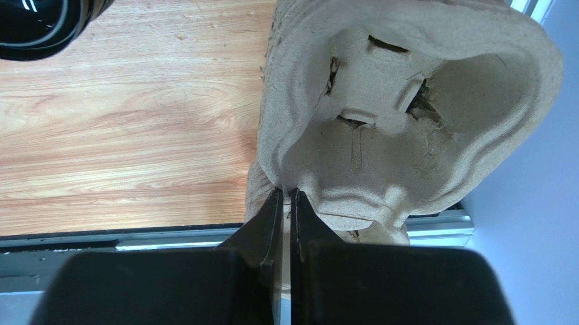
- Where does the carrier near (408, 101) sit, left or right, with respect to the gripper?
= right
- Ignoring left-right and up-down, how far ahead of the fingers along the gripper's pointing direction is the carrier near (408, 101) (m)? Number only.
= 0.052
